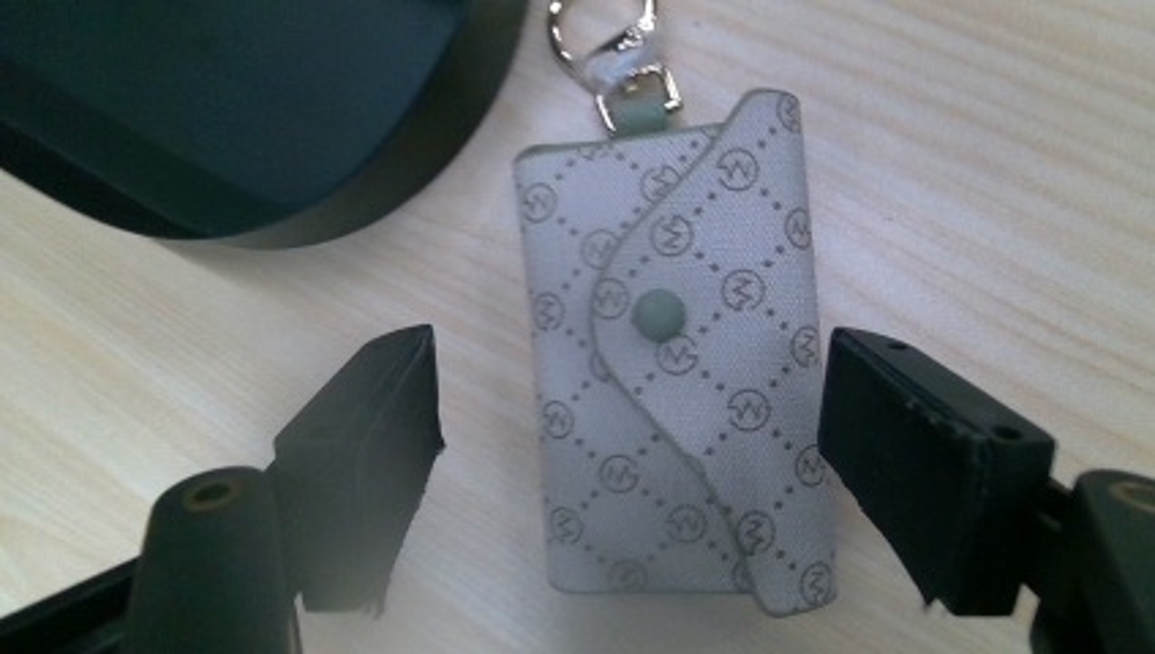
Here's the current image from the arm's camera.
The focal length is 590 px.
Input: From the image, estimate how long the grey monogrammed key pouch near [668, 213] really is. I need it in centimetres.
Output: 9.9cm
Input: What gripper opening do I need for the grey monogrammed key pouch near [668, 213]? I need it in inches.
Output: 2.4in
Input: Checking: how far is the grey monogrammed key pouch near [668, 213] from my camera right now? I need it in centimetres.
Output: 11.9cm
